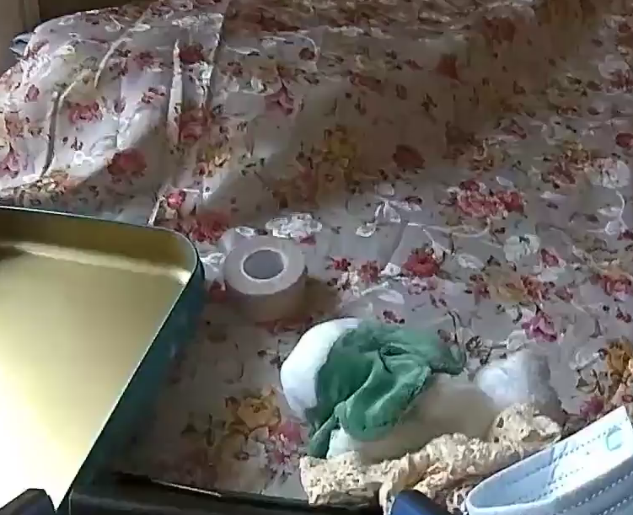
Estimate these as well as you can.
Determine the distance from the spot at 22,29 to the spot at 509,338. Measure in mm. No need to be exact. Looks like 518 millimeters.
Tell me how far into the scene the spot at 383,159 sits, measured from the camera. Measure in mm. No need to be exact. It's 474 millimeters away.
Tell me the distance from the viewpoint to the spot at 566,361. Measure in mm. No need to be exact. Maybe 333 millimeters.
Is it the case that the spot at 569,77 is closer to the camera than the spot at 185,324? No.
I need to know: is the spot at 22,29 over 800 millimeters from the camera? No.
